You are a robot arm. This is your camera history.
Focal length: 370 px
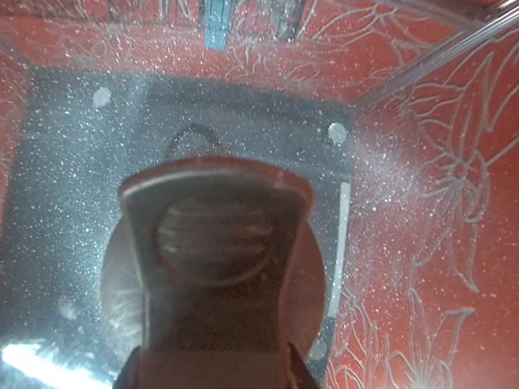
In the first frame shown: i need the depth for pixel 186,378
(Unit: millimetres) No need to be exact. Approximately 75 mm.
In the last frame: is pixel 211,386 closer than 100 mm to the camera Yes.
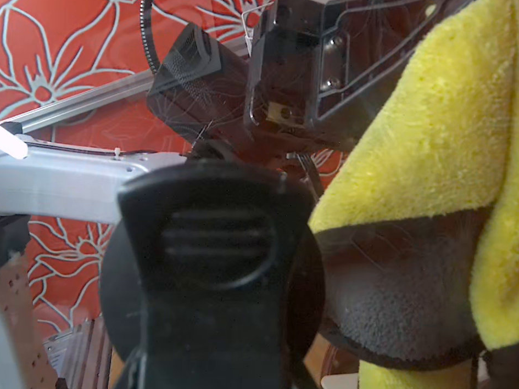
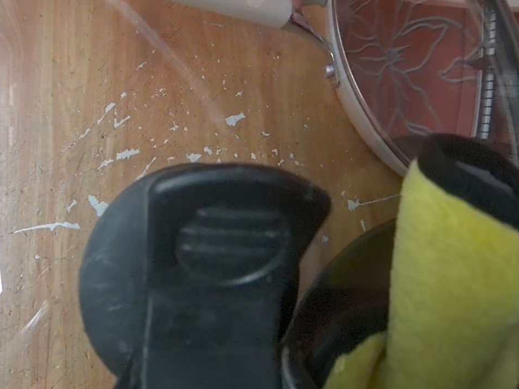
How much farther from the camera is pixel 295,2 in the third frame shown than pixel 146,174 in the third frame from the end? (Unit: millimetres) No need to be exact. 210 mm.
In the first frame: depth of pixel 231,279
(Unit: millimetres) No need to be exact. Approximately 76 mm.
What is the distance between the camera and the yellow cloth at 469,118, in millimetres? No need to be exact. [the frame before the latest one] Approximately 109 mm.
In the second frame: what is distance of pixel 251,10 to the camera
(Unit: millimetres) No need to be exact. Approximately 668 mm.
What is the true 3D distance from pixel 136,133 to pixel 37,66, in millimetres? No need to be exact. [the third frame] Approximately 103 mm.
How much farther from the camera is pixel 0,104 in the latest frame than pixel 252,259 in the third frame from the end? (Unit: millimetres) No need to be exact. 208 mm.
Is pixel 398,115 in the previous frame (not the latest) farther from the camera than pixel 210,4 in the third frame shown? No.
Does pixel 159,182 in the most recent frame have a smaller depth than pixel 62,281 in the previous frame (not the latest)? Yes.
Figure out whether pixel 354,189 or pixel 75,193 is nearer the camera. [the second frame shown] Pixel 354,189.
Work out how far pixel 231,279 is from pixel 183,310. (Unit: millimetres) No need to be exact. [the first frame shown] Approximately 11 mm.
